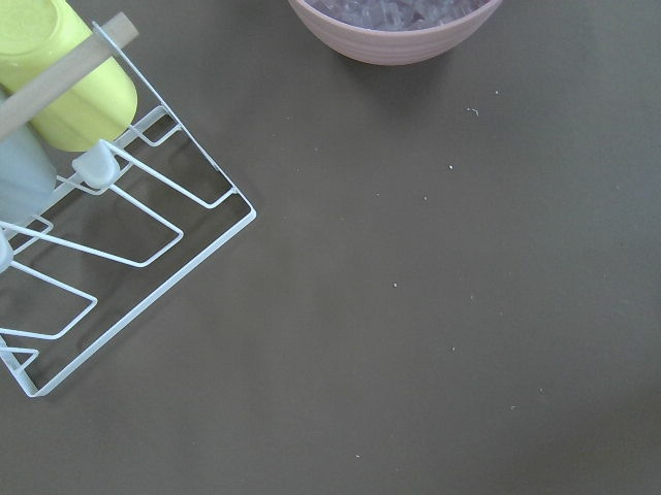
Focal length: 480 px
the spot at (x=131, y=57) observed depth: 44.2 cm
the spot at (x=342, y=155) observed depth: 40.9 cm
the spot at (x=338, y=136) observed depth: 41.3 cm
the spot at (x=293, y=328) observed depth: 38.0 cm
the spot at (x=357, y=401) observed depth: 36.5 cm
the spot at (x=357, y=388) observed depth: 36.8 cm
